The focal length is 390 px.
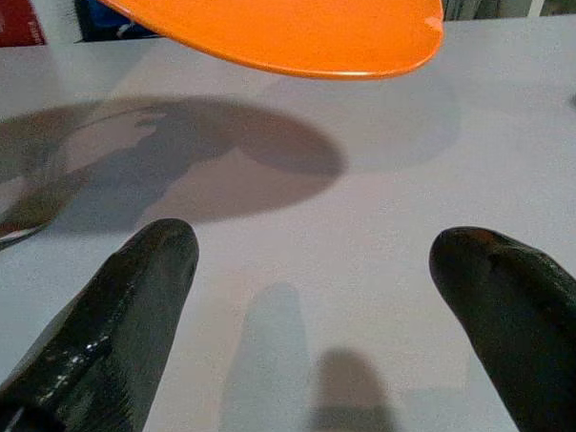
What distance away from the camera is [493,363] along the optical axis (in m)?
0.081

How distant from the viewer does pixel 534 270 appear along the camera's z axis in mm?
72

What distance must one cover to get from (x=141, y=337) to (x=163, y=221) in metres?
0.032

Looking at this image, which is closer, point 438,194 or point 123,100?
point 438,194

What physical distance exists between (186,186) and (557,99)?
32.3 centimetres

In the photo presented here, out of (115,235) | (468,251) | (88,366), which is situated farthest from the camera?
(115,235)

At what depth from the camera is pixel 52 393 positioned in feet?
0.172

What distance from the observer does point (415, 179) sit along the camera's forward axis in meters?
0.228

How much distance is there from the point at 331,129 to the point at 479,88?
172 millimetres

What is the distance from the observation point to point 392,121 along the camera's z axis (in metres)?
0.304

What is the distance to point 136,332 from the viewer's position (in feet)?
0.223

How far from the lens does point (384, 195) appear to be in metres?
0.214

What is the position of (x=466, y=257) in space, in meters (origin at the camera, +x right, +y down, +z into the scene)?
(0.041, 0.010, 0.088)

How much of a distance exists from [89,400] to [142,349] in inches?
0.56

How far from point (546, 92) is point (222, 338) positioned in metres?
0.366

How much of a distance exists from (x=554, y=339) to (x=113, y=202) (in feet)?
0.691

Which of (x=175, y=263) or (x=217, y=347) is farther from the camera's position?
(x=217, y=347)

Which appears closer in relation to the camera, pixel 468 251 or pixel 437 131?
pixel 468 251

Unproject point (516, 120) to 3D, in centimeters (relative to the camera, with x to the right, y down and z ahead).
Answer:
(17.8, -7.4, 29.8)

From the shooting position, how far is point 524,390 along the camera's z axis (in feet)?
0.238

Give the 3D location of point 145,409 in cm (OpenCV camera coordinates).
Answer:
(-2.7, 3.7, 7.4)

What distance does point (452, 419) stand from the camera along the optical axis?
0.114 metres

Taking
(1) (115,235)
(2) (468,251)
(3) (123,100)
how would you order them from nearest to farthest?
(2) (468,251), (1) (115,235), (3) (123,100)
